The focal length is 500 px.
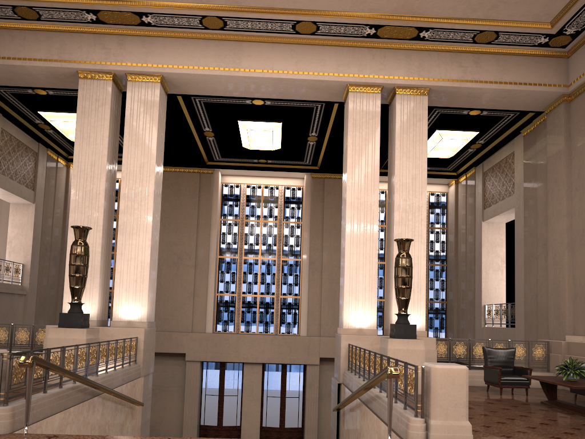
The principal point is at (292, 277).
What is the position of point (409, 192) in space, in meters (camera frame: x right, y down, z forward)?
(2.50, -1.82, 10.78)

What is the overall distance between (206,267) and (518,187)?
9950 mm

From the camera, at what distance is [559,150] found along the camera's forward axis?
440 inches

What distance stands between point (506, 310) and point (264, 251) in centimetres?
821

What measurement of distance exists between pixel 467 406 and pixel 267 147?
11.4 m

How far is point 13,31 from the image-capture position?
10.6 metres

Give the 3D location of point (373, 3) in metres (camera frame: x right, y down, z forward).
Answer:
(1.55, -5.24, 9.63)

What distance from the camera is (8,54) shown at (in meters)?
10.5

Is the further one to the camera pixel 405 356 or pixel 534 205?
pixel 534 205

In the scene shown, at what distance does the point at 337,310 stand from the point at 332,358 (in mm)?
1705

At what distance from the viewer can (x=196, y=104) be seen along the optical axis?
1256 centimetres

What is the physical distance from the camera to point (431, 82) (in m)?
10.8

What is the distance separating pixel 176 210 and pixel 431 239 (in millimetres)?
9084

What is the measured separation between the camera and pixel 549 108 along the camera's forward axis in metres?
11.6

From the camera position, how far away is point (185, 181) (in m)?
17.4

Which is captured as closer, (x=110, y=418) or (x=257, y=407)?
(x=110, y=418)

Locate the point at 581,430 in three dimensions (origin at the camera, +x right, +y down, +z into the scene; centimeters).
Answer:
(355, 187, 617)

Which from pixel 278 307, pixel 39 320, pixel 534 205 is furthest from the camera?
pixel 278 307

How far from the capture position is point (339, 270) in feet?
56.9

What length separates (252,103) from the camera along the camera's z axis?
12385 millimetres

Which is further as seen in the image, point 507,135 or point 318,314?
point 318,314

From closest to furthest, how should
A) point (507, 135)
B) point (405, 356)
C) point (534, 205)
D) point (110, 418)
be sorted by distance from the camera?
1. point (110, 418)
2. point (405, 356)
3. point (534, 205)
4. point (507, 135)

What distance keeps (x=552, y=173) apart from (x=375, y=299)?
5.09m
